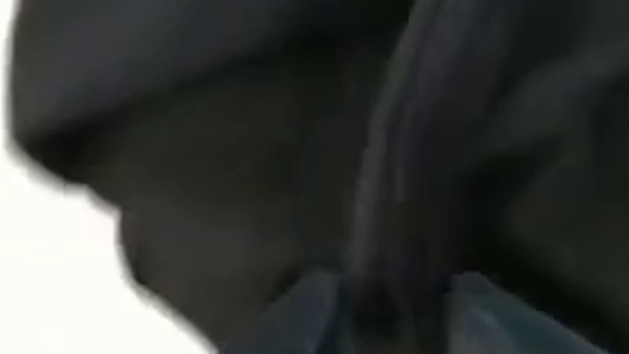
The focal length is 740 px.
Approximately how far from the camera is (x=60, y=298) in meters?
0.265

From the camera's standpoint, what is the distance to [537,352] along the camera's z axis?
0.251 feet

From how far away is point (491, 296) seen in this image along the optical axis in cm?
9.5

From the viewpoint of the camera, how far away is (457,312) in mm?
91
